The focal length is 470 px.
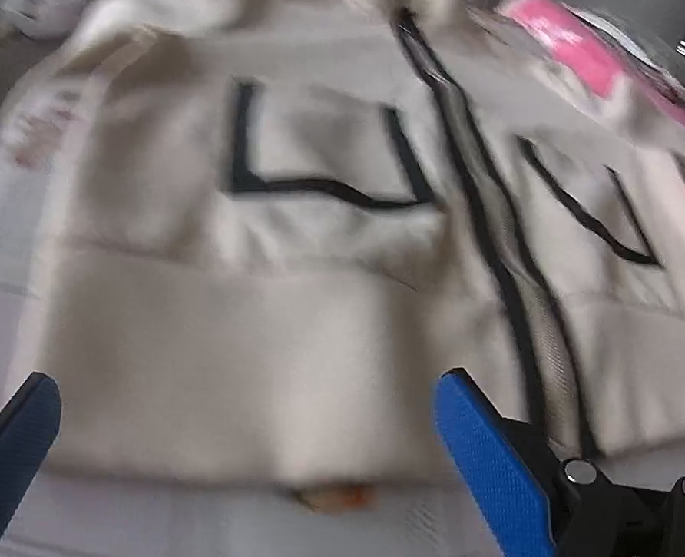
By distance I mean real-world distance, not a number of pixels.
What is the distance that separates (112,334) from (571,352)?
206 millimetres

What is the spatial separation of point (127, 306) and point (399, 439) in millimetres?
108

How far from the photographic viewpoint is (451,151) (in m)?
0.293

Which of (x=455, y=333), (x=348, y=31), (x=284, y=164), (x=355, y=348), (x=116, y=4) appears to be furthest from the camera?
(x=348, y=31)

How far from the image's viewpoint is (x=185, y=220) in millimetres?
190

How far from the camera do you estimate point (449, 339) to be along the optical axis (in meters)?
0.197

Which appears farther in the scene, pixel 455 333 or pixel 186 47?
pixel 186 47

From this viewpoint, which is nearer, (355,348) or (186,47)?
(355,348)

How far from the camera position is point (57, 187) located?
0.181 metres

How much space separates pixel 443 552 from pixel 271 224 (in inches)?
5.90

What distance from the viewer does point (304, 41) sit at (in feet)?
1.160

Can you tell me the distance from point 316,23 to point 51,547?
439 mm

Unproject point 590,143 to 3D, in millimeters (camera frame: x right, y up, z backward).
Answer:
(241, 121, -394)

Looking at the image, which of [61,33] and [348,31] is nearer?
[348,31]

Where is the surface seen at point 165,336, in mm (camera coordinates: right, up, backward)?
(-62, -21, -157)

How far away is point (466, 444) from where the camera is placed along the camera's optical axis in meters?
0.099

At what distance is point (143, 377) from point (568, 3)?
2469 mm

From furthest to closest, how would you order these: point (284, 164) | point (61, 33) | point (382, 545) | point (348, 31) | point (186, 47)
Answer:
point (61, 33) > point (348, 31) > point (186, 47) > point (284, 164) > point (382, 545)

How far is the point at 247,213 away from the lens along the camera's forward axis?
0.201 m

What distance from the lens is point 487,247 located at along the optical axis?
0.800 feet

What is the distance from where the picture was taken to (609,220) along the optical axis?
1.020ft

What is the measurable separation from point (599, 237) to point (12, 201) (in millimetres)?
336

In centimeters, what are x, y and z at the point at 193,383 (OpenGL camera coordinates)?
(-4.9, -3.6, -15.1)
